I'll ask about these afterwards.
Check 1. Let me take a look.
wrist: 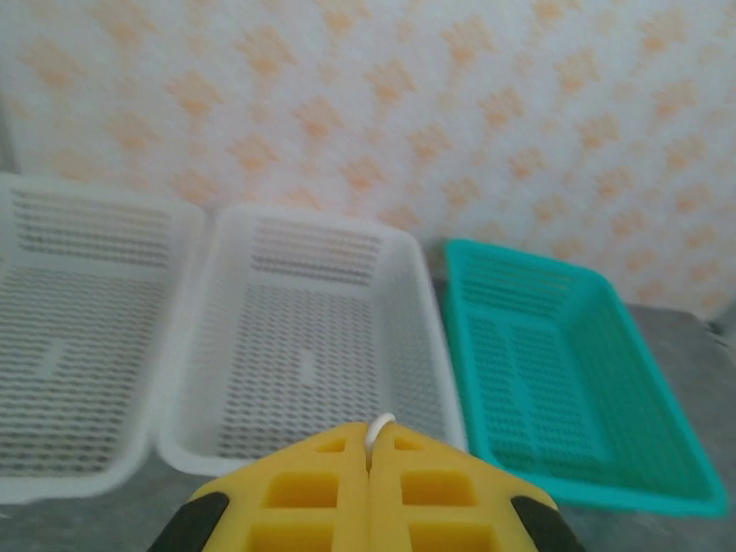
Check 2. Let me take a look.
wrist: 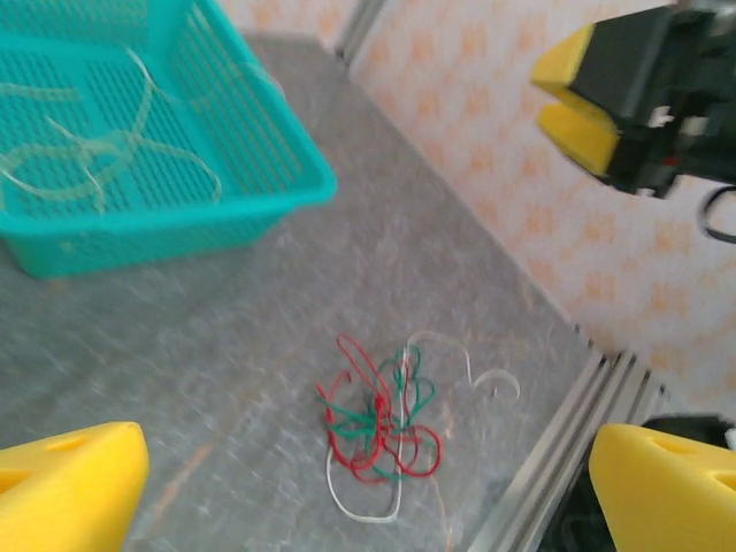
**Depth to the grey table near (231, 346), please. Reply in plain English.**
About 376 mm.

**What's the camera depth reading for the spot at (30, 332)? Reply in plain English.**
Approximately 307 mm.

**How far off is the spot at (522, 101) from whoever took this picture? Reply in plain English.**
Depth: 703 mm.

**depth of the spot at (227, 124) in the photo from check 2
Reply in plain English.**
Roughly 469 mm from the viewpoint.

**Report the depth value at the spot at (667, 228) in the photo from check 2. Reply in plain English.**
628 mm or so.

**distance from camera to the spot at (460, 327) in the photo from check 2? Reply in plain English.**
537 mm from the camera.

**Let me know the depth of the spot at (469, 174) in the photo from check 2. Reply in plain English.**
Its depth is about 796 mm.

